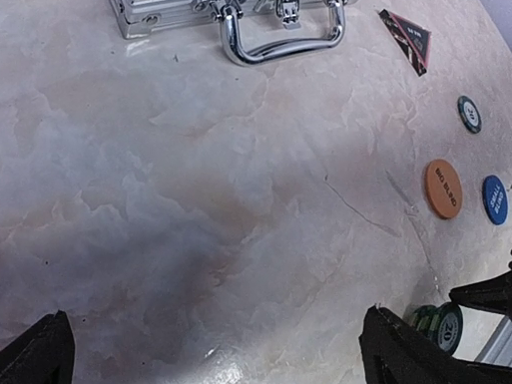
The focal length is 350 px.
Input: Distance of the blue disc near (495, 197) from the gripper fingertips (m)? Just the number.
Output: 0.318
Input: How far apart sideways are the gripper tips and the dark triangular marker near (411, 36), and in what direction (m)?
Output: 0.187 right
Input: In the photo, does the orange disc near (444, 192) appear to the left of the hand?
Output: no
